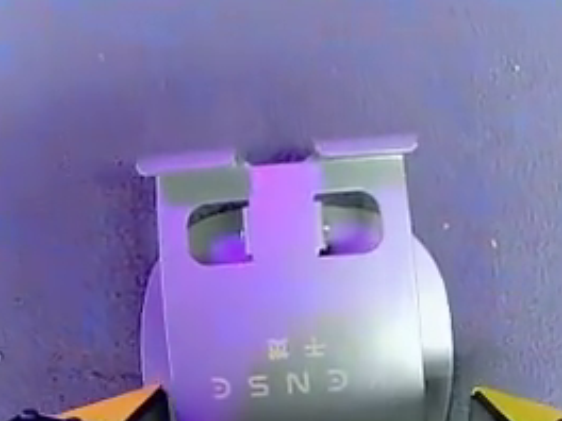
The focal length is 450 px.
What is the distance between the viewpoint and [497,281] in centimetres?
11.3

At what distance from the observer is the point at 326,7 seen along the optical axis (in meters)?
0.127

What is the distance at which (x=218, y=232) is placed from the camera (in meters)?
0.106

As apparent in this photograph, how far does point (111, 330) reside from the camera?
117 mm

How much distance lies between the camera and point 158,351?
114 mm

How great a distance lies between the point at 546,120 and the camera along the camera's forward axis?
0.119 m

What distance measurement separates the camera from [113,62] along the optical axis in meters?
0.128

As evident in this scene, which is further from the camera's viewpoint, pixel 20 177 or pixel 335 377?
pixel 20 177

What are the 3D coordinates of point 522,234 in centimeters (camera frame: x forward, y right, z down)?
(11.4, 6.8, 0.6)

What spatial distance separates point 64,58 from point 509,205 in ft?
0.475

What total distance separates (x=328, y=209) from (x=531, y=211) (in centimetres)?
6.1

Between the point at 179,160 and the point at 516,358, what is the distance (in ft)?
0.337

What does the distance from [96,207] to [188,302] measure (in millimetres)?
45

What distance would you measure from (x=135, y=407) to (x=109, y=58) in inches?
3.98

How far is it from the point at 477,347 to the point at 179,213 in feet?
0.282

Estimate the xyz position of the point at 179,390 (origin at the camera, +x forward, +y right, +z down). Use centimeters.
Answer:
(9.6, -2.4, 4.1)

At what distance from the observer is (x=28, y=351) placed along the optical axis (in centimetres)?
11.7

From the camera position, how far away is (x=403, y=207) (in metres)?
0.099

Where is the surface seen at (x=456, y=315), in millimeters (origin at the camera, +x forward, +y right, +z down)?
(112, 47, 28)

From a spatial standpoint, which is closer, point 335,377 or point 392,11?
point 335,377

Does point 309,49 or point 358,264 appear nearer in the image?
point 358,264
